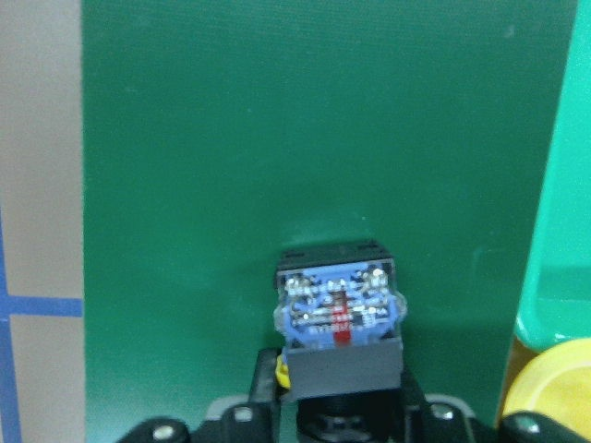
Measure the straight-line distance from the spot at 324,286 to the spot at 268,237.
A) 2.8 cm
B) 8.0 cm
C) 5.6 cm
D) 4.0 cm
A) 2.8 cm
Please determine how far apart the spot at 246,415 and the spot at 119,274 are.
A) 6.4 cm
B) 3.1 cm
A) 6.4 cm
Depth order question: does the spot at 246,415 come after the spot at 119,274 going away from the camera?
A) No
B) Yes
A) No
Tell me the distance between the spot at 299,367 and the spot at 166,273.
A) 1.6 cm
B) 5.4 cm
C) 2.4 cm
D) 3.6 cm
B) 5.4 cm
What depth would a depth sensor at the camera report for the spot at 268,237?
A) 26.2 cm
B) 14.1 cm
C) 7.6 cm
B) 14.1 cm
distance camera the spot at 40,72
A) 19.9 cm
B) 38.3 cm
A) 19.9 cm
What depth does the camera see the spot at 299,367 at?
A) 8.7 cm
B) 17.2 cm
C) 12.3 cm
C) 12.3 cm
